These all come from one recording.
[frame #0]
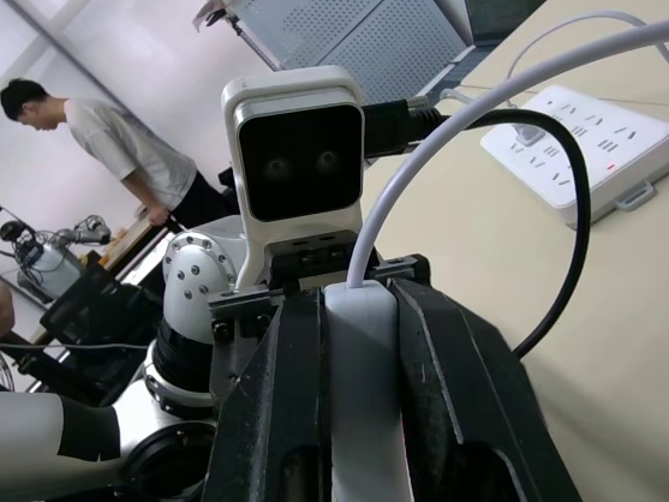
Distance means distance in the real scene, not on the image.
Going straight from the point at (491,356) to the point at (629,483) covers 20.7 centimeters.
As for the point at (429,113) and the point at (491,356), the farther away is the point at (429,113).
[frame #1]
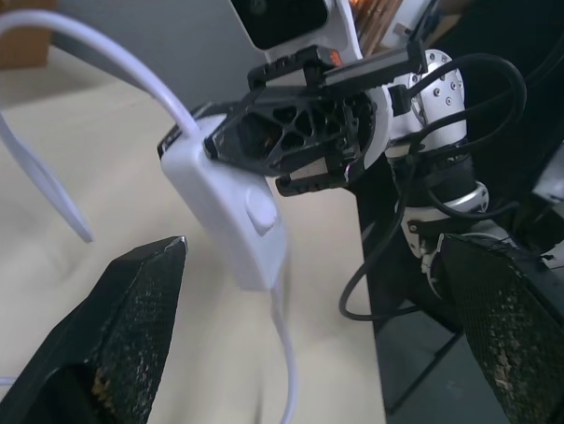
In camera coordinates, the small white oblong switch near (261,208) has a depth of 11.3 centimeters.
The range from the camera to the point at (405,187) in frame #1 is 27.8 centimeters.
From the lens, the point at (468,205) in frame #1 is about 27.4 centimeters away.
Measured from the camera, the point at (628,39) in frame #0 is 7.6 centimeters away.
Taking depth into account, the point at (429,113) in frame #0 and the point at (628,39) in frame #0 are 9.7 centimeters apart.
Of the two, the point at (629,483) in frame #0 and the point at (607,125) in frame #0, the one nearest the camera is the point at (629,483) in frame #0.
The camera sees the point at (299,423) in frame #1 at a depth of 23.9 centimeters.
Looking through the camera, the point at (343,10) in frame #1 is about 16.1 centimeters away.
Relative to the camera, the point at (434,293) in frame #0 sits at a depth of 8.5 centimeters.
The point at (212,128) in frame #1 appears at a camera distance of 10.0 centimeters.
